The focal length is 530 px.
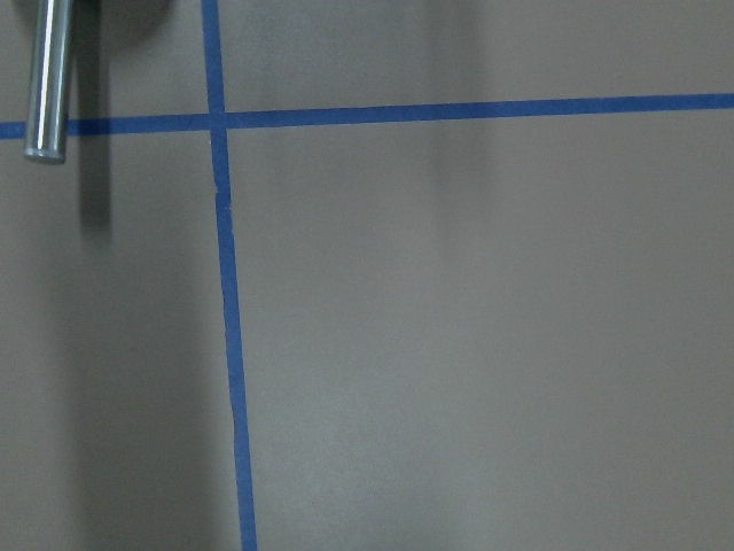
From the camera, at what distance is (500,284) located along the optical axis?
34.8cm

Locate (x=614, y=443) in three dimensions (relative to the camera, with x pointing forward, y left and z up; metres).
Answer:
(0.362, -0.168, -0.116)

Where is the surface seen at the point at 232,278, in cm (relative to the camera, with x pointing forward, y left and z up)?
(33.3, 8.6, -0.3)

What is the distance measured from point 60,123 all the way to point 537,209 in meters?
0.280

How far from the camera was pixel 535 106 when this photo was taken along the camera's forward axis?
0.343m

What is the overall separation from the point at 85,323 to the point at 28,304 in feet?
0.116

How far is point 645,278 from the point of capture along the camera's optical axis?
357 millimetres

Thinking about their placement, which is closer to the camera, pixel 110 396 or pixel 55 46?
pixel 55 46

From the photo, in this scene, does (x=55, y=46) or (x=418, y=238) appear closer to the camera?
(x=55, y=46)

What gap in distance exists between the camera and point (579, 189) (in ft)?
1.145

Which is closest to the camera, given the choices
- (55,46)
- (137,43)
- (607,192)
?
(55,46)

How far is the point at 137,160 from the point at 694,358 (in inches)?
15.31

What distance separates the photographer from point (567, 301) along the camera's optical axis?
0.353 m

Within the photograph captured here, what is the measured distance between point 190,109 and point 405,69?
135mm

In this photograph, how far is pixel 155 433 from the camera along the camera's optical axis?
1.099ft

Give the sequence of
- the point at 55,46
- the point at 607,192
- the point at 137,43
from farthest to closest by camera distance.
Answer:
the point at 607,192
the point at 137,43
the point at 55,46

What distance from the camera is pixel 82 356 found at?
0.328 meters

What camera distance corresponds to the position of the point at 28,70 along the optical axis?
315 millimetres

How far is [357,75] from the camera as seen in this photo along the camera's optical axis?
33.2 centimetres

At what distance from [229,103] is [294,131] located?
0.042 m

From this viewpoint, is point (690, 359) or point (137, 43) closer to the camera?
point (137, 43)

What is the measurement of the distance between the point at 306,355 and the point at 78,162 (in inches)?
7.18

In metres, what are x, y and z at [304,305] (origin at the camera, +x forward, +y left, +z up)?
(0.338, 0.041, -0.021)
